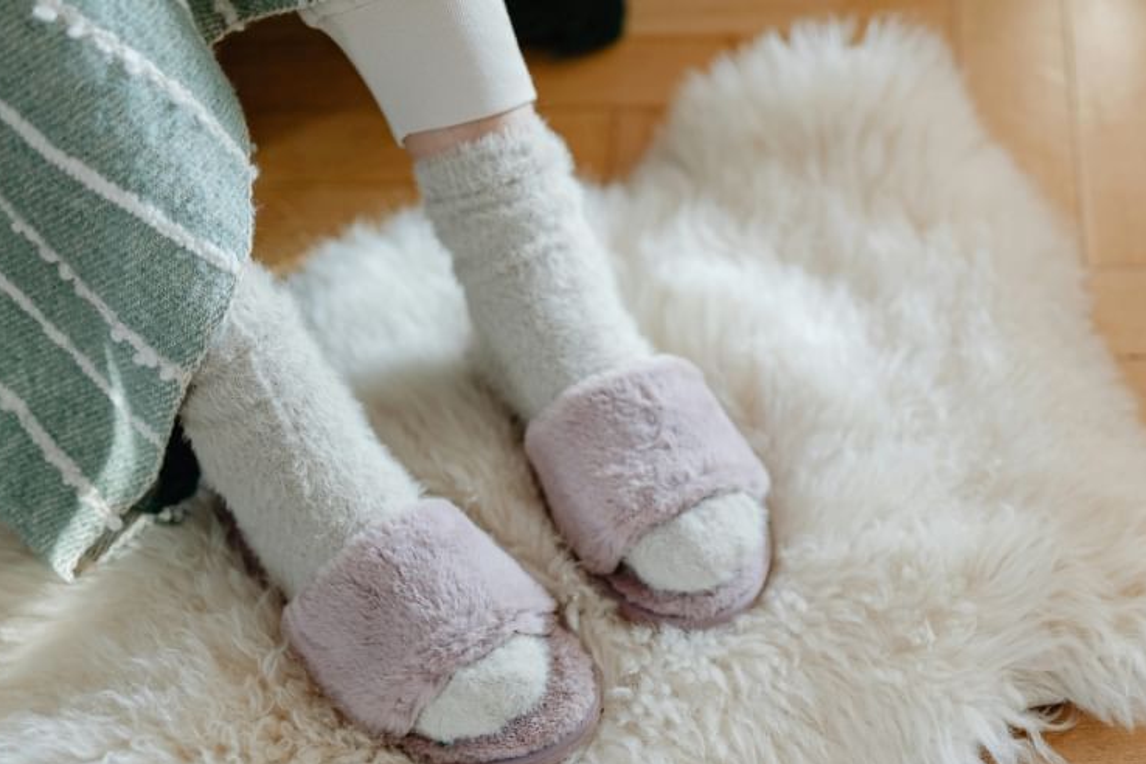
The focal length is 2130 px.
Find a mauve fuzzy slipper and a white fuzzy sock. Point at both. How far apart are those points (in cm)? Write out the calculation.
Mauve fuzzy slipper: at (434, 634), depth ~ 103.0 cm
White fuzzy sock: at (559, 316), depth ~ 110.1 cm
Offset in the image plane ~ 17.0 cm
Depth offset = 110.1 - 103.0 = 7.1 cm
Distance = sqrt(offset in the image plane**2 + depth offset**2) = sqrt(17.0**2 + 7.1**2) = 18.4 cm
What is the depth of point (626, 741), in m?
1.072
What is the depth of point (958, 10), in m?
1.408
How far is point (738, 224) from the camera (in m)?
1.268
